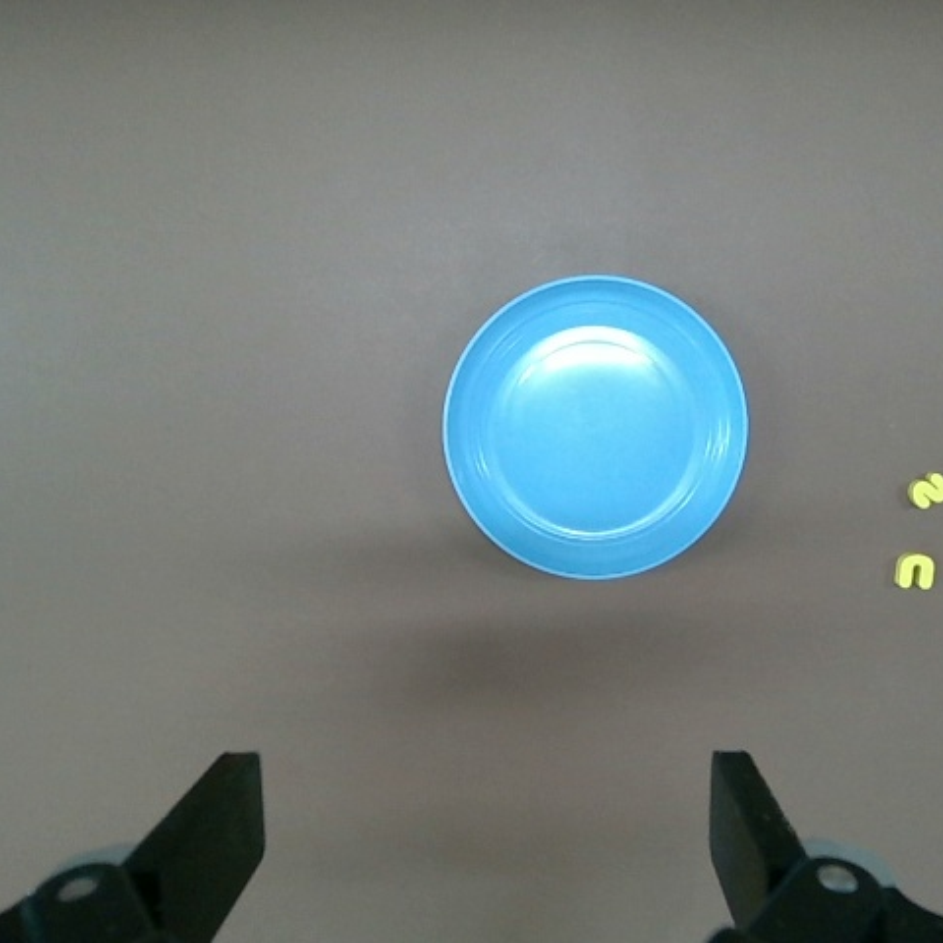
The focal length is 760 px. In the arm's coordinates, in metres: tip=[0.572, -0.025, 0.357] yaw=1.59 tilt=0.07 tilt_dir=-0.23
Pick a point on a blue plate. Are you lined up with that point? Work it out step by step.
Blue plate: at (598, 413)
Spot straight below the gripper: (530, 493)
Gap right in the image ≈ 0.047 m
Gap up in the image ≈ 0.052 m
Image right, in the arm's axes = (cos(yaw), sin(yaw)) = (cos(1.59), sin(1.59)) = (-0.019, 1.000)
Image up, in the arm's axes = (-sin(yaw), cos(yaw)) = (-1.000, -0.019)
Move = gap right * image right + gap up * image up = 0.047 * (-0.019, 1.000) + 0.052 * (-1.000, -0.019) = (-0.053, 0.046) m
Goal = tip + move = (0.572, -0.025) + (-0.053, 0.046) = (0.519, 0.021) m
Distance to move = sqrt((-0.053)^2 + 0.046^2) = 0.070 m
Lined up (within 0.02 m)? 0.070 >= 0.02, so no
